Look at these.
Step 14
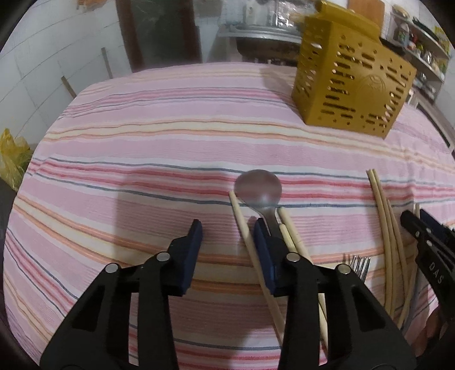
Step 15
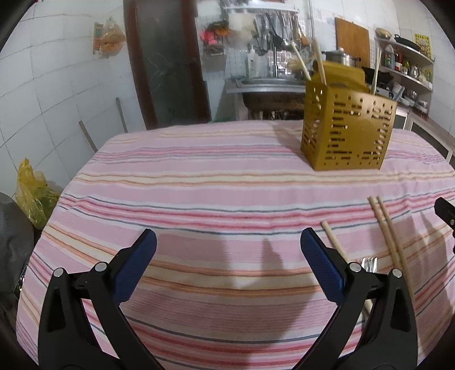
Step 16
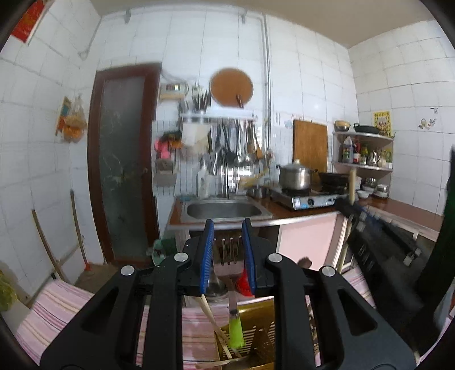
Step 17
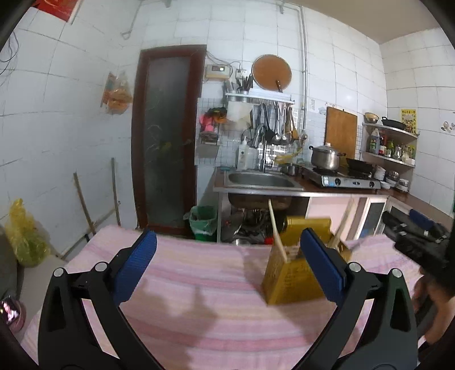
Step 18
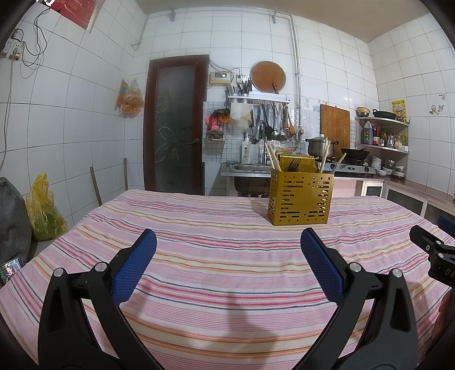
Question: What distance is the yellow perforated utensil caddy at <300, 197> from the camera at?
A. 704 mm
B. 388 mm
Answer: B

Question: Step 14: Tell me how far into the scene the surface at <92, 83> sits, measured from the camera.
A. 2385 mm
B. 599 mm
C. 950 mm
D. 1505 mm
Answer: C

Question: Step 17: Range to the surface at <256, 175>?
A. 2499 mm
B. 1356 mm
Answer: B

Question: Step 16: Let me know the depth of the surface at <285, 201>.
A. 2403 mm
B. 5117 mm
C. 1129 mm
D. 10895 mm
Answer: C

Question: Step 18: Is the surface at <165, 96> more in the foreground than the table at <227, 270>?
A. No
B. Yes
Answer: A

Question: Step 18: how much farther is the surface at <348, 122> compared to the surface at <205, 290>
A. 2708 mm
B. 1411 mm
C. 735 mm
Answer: B

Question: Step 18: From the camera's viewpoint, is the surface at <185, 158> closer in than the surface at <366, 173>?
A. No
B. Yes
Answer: A

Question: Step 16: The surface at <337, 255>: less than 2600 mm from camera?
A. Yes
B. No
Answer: A

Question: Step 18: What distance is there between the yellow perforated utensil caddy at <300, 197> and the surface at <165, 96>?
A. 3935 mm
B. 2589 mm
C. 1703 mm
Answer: C

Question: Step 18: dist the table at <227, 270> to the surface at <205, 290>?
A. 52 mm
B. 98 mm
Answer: A

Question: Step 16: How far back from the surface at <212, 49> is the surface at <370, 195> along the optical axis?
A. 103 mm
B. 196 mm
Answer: B

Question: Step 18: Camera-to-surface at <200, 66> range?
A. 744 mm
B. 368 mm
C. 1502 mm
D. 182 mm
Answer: C

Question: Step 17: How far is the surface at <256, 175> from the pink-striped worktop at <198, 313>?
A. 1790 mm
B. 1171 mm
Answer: B

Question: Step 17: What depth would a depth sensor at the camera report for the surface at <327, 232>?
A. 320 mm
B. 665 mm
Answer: A

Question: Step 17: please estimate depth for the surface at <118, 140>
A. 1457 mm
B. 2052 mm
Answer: A

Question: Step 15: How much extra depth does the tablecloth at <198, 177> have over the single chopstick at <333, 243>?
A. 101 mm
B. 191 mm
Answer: A

